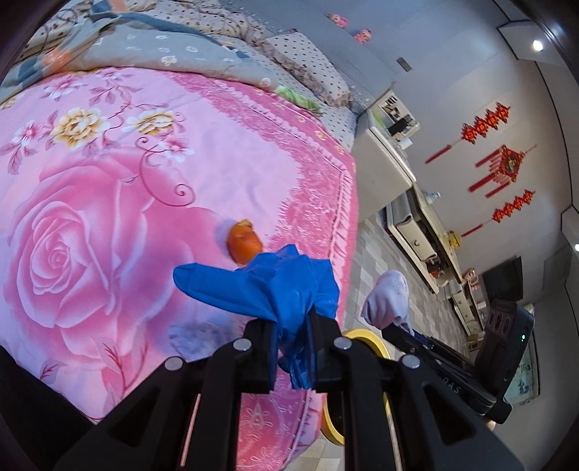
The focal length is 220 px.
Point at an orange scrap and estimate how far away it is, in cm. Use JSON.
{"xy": [244, 241], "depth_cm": 26.5}
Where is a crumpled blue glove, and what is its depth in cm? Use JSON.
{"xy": [282, 290], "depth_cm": 10.3}
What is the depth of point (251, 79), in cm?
58.3
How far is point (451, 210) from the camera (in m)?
2.253
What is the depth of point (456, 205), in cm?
218.5
